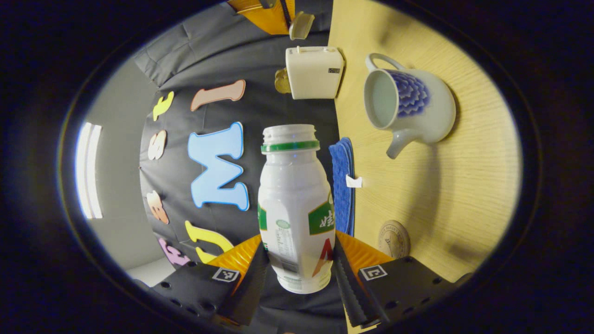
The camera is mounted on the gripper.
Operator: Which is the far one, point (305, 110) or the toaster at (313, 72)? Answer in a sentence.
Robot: Point (305, 110), it's more distant.
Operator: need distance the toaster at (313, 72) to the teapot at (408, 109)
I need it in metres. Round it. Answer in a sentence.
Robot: My estimate is 0.36 m.
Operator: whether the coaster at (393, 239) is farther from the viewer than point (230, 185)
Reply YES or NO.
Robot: NO
